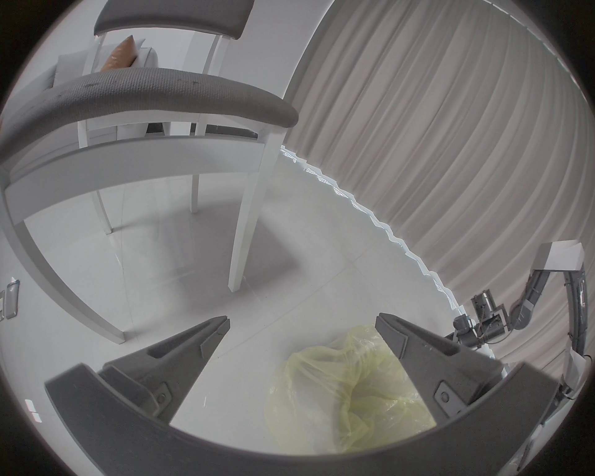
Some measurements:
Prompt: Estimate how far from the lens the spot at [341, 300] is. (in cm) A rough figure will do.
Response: 56 cm

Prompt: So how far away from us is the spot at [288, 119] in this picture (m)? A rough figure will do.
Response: 0.15 m

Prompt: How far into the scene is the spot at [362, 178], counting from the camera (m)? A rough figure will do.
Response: 1.27 m

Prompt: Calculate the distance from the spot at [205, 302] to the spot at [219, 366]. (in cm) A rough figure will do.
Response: 16 cm

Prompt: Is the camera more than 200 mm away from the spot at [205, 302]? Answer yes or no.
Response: yes

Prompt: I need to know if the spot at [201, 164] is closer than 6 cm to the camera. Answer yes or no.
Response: no

